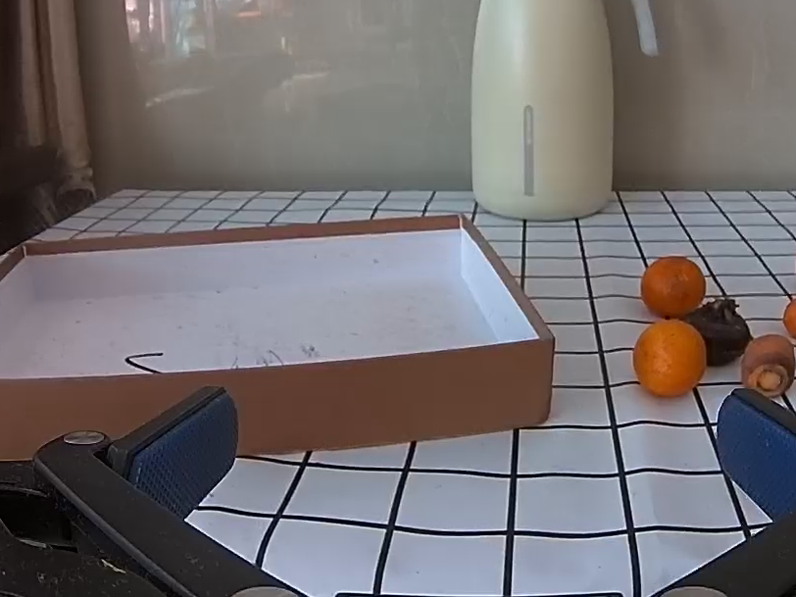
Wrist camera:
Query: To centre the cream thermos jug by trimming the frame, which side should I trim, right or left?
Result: Left.
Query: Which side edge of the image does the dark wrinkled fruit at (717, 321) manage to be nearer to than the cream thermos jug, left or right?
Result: Right.
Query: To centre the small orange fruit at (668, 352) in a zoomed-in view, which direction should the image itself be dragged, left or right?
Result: Left.
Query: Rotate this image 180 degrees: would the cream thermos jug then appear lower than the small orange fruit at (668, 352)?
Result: Yes.
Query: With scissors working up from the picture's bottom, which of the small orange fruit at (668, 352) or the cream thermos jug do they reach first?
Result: The small orange fruit.
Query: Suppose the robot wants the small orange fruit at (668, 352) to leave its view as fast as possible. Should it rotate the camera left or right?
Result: Left.
